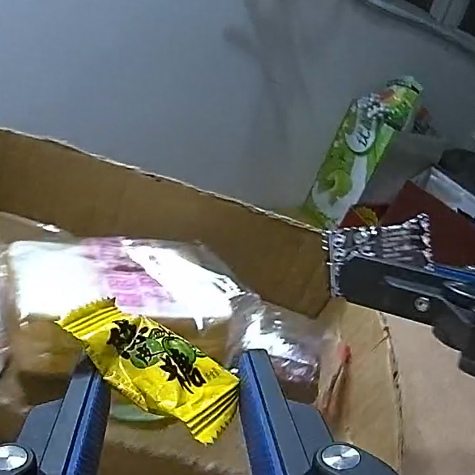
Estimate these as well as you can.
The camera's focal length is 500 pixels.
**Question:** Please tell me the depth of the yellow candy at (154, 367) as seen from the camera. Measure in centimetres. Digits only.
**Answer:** 11.3

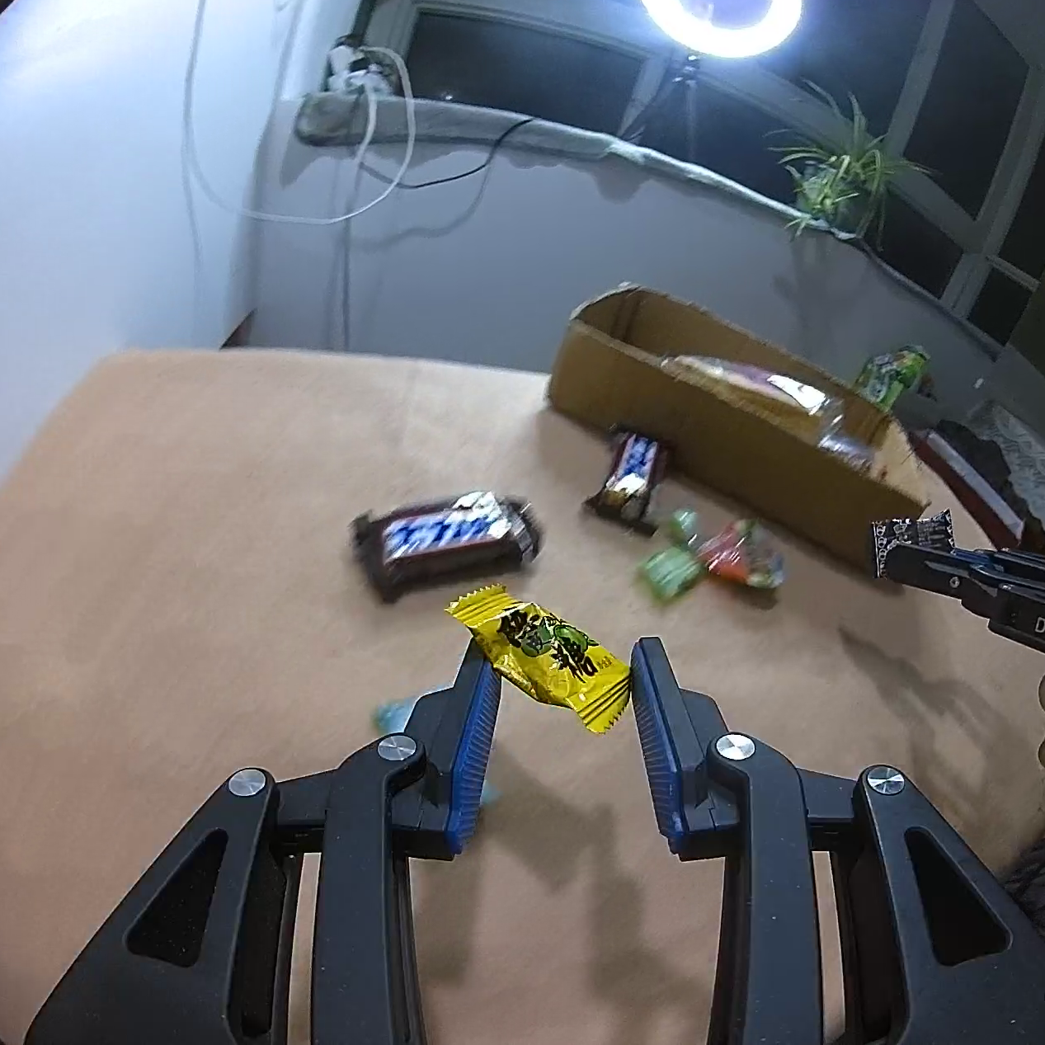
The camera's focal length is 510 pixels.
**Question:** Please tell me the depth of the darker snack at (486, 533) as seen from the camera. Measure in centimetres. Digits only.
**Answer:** 20.7

